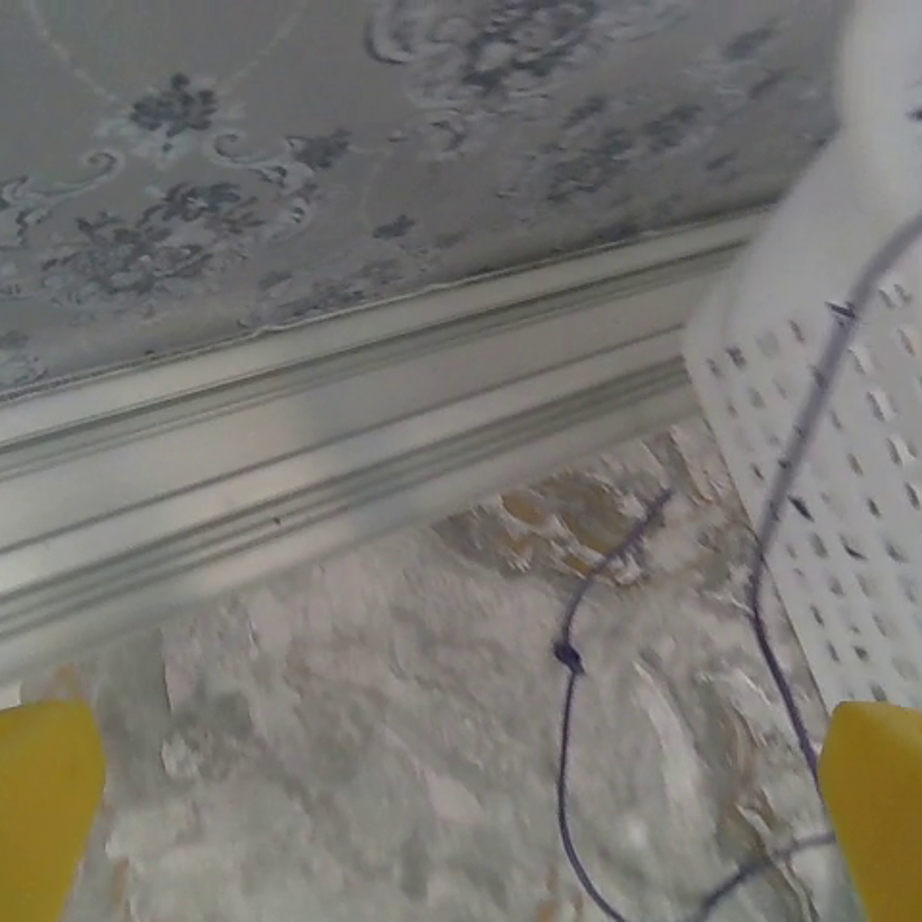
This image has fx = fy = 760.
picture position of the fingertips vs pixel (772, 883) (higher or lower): Higher.
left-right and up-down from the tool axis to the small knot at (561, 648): 2.7cm right and 5.7cm down.
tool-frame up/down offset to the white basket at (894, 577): 2.1cm down.
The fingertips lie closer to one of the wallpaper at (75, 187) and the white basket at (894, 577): the wallpaper.
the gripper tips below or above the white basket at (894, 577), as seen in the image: Below.
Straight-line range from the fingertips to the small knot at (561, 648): 10.9cm.
